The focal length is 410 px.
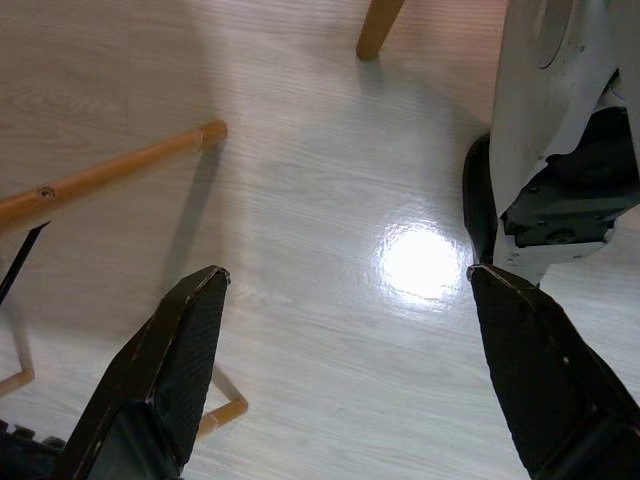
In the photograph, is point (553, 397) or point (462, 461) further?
point (462, 461)

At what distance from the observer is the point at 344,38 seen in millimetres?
480

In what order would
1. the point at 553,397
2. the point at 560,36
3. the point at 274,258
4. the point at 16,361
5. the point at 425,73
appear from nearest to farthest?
the point at 553,397
the point at 560,36
the point at 425,73
the point at 274,258
the point at 16,361

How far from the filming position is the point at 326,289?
0.56 metres

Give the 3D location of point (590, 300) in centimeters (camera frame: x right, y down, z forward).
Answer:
(33.6, 7.7, 50.9)

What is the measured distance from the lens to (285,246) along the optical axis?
1.815ft

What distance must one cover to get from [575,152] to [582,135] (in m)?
0.01

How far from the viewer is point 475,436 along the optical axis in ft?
1.86

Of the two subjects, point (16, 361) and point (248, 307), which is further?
point (16, 361)

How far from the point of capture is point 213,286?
9.4 cm

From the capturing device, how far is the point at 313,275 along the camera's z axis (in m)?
0.56

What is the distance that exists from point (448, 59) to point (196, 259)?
415 mm

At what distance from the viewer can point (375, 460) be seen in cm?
60.4

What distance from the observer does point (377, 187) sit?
0.52 meters

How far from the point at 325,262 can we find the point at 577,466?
485 millimetres

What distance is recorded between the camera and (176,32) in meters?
0.51

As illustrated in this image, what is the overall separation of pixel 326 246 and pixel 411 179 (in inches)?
5.51

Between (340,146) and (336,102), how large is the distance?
0.174 ft

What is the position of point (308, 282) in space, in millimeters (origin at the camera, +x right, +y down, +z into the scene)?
(-20, 60, 561)

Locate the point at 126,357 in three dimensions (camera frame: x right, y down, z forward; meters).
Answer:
(-0.034, 0.021, 0.070)

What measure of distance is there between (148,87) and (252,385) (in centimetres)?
44.4

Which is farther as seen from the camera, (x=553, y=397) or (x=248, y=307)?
(x=248, y=307)

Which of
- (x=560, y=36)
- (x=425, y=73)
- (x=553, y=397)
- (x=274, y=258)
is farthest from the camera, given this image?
(x=274, y=258)
